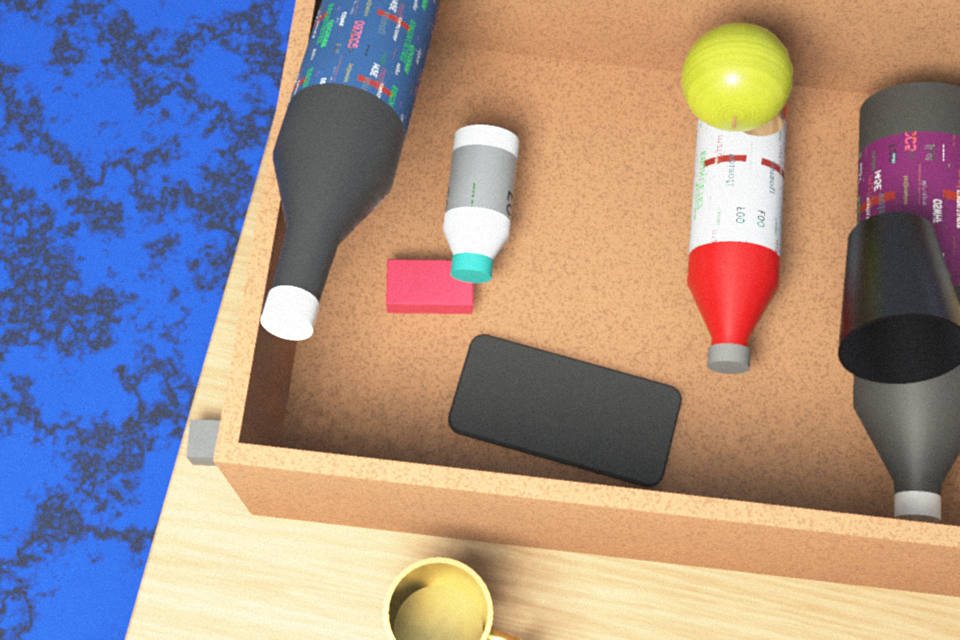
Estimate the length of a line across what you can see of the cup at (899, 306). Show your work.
Actual size ≈ 11.3 cm
Edges: (899, 212), (899, 383)
Size in the image = 383 - 212 = 171 px
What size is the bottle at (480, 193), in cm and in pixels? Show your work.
Actual size ≈ 11.4 cm
Edges: (469, 282), (489, 126)
Size in the image = √((489 - 469)² + (282 - 126)²) = 157 px
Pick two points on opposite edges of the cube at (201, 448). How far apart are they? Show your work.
Actual size ≈ 3.2 cm
Edges: (200, 465), (204, 420)
Size in the image = √((204 - 200)² + (465 - 420)²) = 45 px
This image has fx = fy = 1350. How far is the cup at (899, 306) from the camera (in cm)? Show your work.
Depth = focal length × actual size / size in the image = 1350 × 11.3 / 171 = 89.2 cm
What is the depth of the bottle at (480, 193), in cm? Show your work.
Depth = focal length × actual size / size in the image = 1350 × 11.4 / 157 = 98.0 cm
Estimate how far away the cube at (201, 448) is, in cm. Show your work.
Depth = focal length × actual size / size in the image = 1350 × 3.2 / 45 = 96.0 cm
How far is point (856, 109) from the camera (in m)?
1.06
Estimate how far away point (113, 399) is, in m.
1.94
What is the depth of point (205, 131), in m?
2.08
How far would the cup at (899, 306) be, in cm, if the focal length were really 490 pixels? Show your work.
Depth = focal length × actual size / size in the image = 490 × 11.3 / 171 = 32.4 cm
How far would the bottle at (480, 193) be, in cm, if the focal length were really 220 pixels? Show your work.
Depth = focal length × actual size / size in the image = 220 × 11.4 / 157 = 16.0 cm
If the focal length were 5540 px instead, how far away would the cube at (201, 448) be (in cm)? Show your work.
Depth = focal length × actual size / size in the image = 5540 × 3.2 / 45 = 394.0 cm
